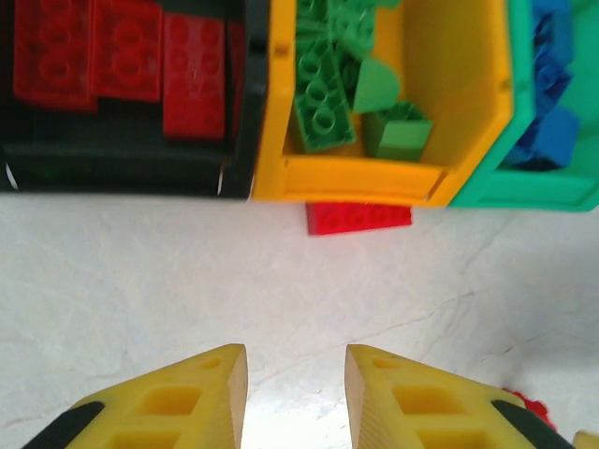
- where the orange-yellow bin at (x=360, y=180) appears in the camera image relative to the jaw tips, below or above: Above
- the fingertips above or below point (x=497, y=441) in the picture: Above
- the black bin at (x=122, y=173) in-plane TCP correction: 0.081 m to the left and 0.020 m up
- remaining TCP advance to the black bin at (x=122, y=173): 0.096 m
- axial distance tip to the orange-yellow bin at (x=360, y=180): 0.124 m
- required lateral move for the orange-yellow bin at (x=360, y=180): Right
